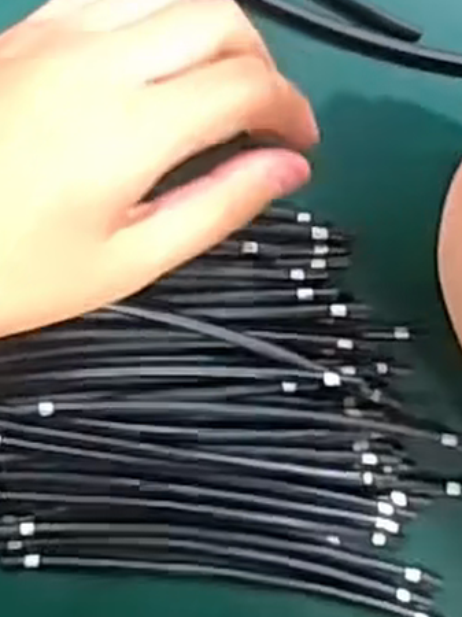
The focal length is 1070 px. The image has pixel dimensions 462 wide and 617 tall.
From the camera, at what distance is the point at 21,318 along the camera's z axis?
0.297 m

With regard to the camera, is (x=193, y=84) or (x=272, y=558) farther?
(x=272, y=558)

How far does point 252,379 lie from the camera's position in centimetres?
34.9

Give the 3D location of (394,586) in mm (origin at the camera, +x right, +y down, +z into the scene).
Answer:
(51, 86, 363)

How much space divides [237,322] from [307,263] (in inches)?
1.20

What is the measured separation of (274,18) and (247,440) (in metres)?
0.138

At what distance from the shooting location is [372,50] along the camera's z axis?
357 mm

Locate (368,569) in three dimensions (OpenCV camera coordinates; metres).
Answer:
(0.043, 0.081, 0.361)

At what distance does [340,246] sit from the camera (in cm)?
35.1

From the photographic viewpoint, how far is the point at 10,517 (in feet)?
1.115

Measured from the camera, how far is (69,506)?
13.55 inches

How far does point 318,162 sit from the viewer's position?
0.353m

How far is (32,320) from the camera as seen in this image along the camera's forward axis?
0.300 m

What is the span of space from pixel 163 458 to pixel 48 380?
0.044m

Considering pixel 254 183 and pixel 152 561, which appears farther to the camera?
pixel 152 561

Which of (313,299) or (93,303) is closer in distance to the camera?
(93,303)

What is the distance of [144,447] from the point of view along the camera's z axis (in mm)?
345

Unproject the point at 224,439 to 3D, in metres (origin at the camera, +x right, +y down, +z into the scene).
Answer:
(-0.003, 0.040, 0.350)

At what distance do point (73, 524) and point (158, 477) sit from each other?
3.0 centimetres

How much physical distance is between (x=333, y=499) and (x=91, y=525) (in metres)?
0.077

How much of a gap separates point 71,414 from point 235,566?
0.074 meters
